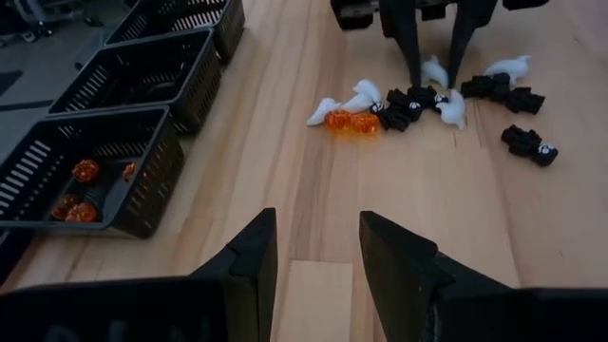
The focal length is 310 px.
1. Report x, y, z in inches for the white ghost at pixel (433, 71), relative to the camera, with axes x right, y down, z forward.
(4.2, -3.4, 10.2)
